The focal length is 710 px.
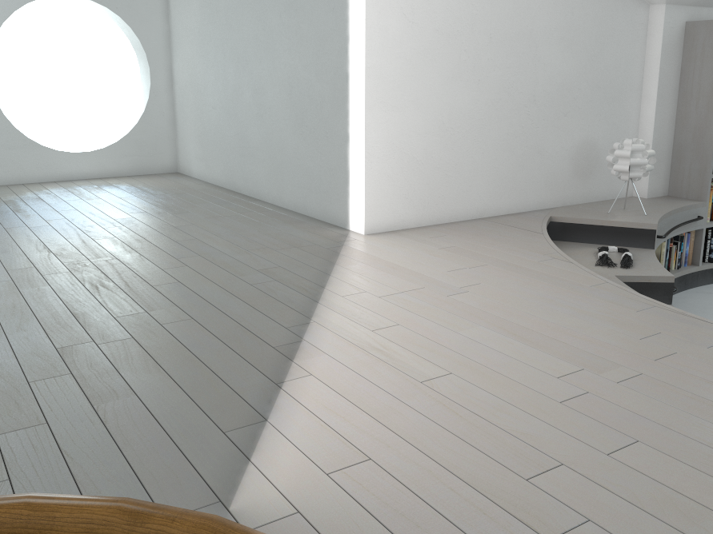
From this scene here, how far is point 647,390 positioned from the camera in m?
2.22

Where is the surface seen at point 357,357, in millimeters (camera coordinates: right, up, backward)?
(3, -315, -2478)

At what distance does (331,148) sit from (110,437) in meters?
2.89

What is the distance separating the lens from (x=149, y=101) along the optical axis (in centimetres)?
674

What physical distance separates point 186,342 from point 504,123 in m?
2.97

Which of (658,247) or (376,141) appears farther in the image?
(658,247)

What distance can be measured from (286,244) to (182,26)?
10.9 ft

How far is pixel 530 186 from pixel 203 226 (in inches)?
90.3

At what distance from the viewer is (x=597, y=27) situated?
5.05m

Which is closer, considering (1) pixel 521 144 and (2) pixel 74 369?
(2) pixel 74 369

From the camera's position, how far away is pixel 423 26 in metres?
4.24

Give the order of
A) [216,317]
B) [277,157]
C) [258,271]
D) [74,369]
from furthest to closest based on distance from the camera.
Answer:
[277,157] → [258,271] → [216,317] → [74,369]

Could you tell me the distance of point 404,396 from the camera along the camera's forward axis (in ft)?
7.17

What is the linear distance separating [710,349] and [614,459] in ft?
3.14

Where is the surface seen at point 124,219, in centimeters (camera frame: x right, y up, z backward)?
(-156, 32, -479)

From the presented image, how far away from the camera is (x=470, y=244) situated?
410 cm

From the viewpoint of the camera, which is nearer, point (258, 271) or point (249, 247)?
point (258, 271)

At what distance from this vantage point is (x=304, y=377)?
7.61 feet

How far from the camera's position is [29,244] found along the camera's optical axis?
4.10 metres

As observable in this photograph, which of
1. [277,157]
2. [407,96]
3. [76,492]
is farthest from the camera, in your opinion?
[277,157]

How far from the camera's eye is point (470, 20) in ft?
14.5

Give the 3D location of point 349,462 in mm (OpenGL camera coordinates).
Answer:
(-18, -496, -1819)

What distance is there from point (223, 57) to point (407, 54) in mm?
2099
